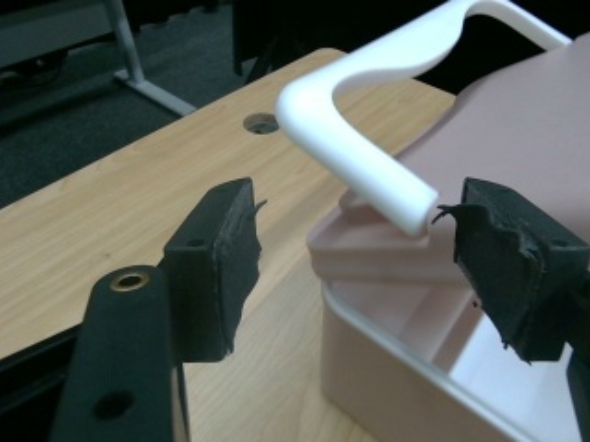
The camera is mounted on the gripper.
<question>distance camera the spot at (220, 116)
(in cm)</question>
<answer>53.5 cm.</answer>
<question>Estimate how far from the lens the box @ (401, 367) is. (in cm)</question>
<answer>18.1 cm.</answer>
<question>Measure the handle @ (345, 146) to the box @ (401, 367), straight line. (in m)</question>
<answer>0.109 m.</answer>
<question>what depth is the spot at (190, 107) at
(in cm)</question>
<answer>168.1 cm.</answer>
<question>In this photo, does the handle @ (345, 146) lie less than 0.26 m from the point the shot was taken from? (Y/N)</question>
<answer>Y.</answer>
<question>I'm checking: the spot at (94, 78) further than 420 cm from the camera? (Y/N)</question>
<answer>N.</answer>
